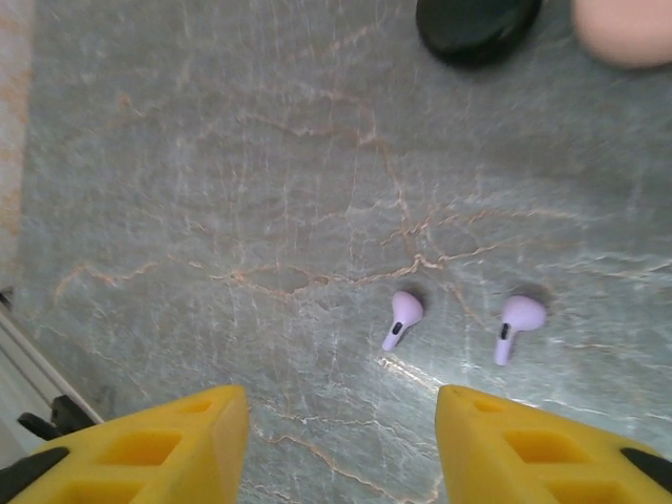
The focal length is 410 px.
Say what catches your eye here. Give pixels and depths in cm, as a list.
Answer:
- black disc (478, 23): 15.7 cm
- lilac earbud (402, 317): 19.1 cm
- pink disc (630, 26): 13.4 cm
- counter (210, 189): 27.4 cm

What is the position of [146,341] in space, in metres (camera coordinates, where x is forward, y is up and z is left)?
(0.328, -0.075, 0.156)

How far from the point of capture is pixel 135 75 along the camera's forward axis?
312 mm

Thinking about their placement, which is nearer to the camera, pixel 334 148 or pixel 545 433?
pixel 545 433

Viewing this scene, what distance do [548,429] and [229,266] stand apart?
228mm

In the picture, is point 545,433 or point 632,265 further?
point 632,265

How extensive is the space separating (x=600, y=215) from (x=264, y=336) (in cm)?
19.1

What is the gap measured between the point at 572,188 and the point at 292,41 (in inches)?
6.52

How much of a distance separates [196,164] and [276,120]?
0.076 meters

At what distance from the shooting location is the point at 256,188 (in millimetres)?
252

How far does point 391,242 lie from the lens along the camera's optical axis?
20.5 centimetres

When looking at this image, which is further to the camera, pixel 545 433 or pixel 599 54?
pixel 599 54

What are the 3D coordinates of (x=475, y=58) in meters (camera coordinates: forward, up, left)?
(0.164, 0.076, -0.054)

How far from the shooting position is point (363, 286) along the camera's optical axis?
21.5 cm

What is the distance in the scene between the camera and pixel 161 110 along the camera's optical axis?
0.298 metres

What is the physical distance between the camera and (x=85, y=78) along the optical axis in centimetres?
35.2

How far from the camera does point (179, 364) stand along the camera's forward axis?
12.08 inches

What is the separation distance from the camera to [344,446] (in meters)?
0.229
